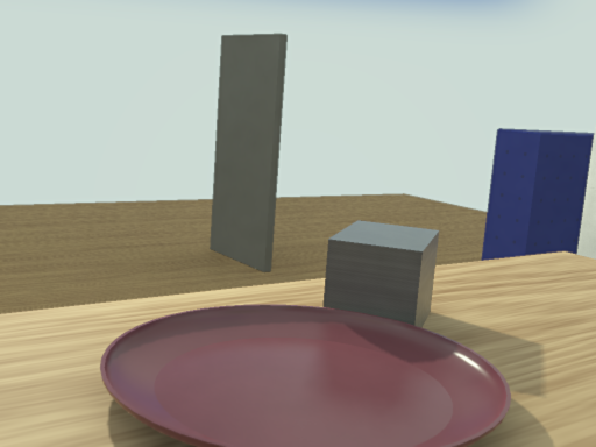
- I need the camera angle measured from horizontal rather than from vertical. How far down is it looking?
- about 10 deg
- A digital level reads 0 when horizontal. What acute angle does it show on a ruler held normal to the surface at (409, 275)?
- about 0 deg
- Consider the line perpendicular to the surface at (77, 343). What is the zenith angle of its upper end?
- about 0 deg
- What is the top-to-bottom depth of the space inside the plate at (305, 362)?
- about 12mm
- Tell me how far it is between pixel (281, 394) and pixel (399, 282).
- about 123mm
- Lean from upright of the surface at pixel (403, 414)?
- about 90 deg
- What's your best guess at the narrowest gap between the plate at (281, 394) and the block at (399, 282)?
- about 4mm
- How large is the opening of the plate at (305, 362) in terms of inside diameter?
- about 187mm
